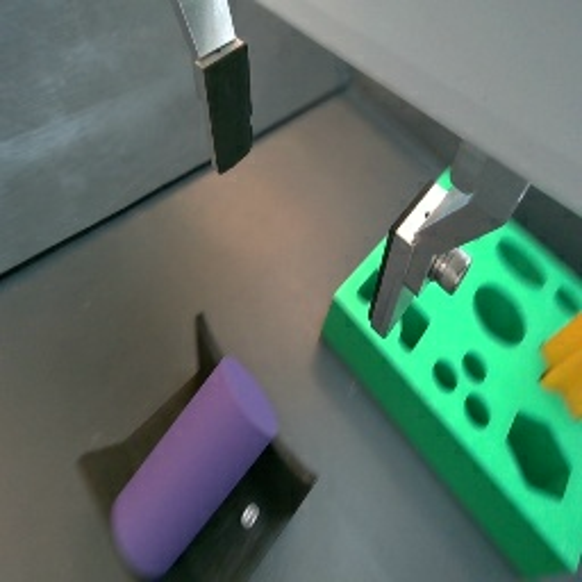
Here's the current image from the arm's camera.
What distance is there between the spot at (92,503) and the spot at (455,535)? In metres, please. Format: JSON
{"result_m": 0.288}
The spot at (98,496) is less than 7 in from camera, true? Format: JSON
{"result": false}
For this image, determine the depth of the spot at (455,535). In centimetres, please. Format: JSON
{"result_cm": 29.2}
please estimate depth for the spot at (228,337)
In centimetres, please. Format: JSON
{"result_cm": 33.9}
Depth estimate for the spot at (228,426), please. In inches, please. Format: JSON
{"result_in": 8.0}
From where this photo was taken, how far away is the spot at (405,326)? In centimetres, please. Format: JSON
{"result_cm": 34.8}
